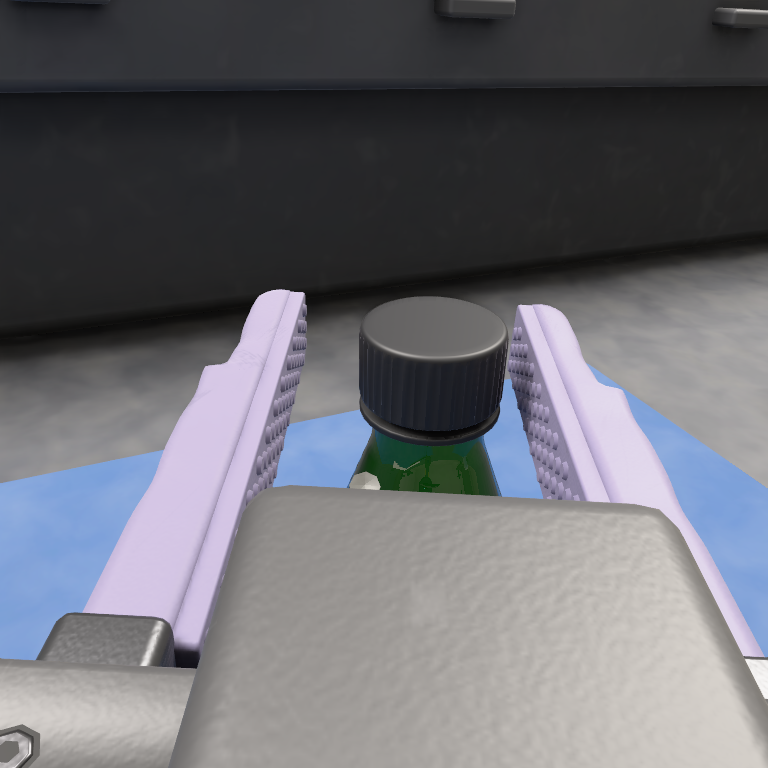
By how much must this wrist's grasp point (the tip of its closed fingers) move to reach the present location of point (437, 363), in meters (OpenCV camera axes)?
(0.004, 0.009, -0.038)

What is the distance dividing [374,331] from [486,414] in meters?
0.028

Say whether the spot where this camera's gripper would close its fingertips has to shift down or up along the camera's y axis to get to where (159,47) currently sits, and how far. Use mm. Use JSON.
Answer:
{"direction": "up", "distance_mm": 215}

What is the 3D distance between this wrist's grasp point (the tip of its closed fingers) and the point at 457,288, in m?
0.584

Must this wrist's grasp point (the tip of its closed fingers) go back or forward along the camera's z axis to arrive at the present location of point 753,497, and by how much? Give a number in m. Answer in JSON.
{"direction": "forward", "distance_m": 0.266}

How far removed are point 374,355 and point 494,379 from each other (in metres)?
0.024

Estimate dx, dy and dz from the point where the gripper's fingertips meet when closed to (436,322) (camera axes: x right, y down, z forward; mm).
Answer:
(5, 0, -25)

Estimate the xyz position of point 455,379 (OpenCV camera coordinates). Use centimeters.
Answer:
(1.3, -0.1, 13.2)

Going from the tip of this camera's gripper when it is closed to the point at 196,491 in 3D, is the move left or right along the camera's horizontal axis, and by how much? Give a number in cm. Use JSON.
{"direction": "left", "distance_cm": 3.2}

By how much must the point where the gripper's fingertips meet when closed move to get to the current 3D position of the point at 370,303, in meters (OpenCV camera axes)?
(-0.019, -0.066, 0.528)

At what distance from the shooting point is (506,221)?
738mm

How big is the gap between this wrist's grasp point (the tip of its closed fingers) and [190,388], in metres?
0.402

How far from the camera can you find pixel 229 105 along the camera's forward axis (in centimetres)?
56.5

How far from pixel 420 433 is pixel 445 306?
0.029m

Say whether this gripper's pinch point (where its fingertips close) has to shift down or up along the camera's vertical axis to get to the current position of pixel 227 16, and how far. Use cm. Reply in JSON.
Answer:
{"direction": "up", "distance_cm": 24.1}

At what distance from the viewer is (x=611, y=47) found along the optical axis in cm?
63.4

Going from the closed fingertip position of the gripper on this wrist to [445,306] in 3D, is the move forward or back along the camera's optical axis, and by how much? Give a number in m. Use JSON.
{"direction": "back", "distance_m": 0.018}

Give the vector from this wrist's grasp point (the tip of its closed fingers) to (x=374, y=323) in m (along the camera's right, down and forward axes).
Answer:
(-0.008, 0.001, -0.026)

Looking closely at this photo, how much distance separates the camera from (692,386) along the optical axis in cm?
58.5

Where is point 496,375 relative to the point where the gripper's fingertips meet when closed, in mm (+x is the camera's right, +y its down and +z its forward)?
(16, 11, -30)
